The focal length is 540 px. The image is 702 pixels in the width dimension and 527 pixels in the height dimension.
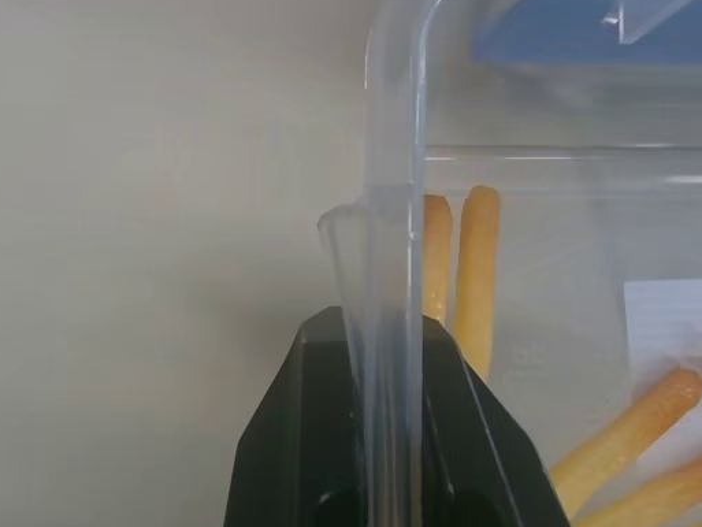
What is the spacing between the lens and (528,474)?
0.205 ft

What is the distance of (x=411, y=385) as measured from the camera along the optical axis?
6.9 centimetres

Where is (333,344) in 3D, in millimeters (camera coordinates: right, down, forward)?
(-3, 11, 74)

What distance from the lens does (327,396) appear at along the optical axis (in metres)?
0.07

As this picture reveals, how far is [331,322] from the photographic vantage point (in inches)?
3.09

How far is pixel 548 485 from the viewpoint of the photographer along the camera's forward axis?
0.06 meters

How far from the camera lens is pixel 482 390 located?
0.07 m

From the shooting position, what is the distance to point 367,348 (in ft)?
0.24

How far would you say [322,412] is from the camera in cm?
6.4

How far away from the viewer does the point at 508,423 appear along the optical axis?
6.8cm
